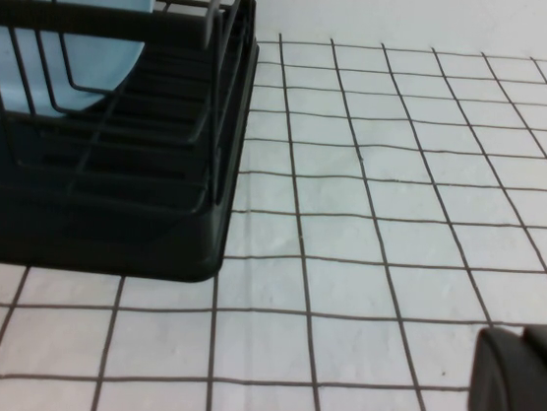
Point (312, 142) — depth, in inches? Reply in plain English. The camera is 18 in from point (312, 142).
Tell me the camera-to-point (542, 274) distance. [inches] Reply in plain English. The camera is 15 in from point (542, 274).
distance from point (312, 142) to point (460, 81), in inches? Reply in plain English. roughly 8 in
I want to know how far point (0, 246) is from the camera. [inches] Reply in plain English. Close to 13 in.
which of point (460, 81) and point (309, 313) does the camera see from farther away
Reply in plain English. Point (460, 81) is deeper.
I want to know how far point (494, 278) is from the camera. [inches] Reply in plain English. 15 in or so.
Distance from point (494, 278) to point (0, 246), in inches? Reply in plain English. Best guess: 12 in.
